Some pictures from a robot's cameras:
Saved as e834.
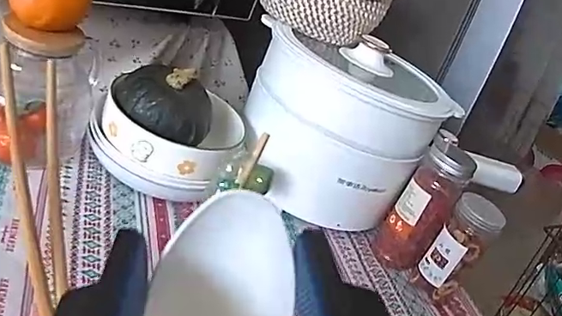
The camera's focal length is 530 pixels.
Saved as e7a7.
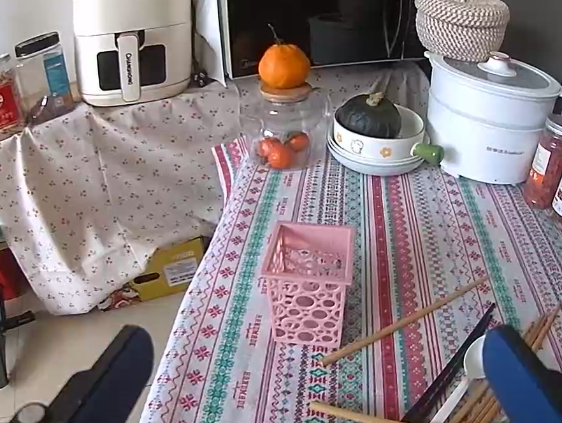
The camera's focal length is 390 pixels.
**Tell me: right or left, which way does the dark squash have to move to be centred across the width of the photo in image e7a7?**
left

